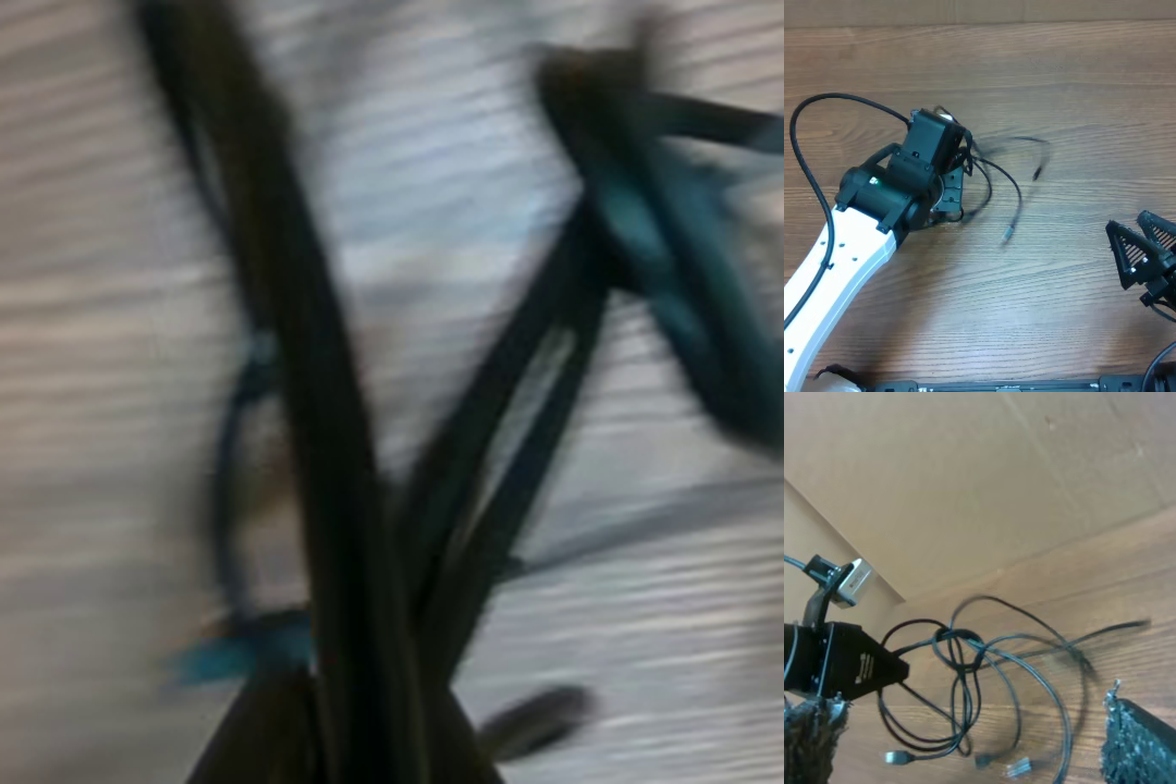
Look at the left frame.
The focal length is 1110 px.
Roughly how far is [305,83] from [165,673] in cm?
15.4

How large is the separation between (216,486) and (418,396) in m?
0.06

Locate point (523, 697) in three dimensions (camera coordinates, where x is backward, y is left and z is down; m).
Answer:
(-0.283, -0.033, 0.076)

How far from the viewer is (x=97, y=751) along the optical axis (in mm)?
279

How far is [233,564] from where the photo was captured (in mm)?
281

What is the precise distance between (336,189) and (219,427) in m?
0.07

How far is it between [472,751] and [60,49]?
0.820ft

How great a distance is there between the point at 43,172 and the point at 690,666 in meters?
0.21

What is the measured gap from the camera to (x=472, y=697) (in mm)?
282

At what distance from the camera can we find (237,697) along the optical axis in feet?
0.92

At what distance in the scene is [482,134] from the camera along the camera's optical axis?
0.934ft

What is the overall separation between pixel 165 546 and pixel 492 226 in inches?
4.57

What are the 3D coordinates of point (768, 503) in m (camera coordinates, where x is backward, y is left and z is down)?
(-0.286, -0.096, 0.028)

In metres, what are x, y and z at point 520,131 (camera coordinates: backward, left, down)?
(-0.285, -0.033, -0.068)

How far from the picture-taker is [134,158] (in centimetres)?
28.1

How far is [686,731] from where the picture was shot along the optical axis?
285 mm

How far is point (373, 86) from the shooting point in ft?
0.93

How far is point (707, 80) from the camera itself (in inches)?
11.31
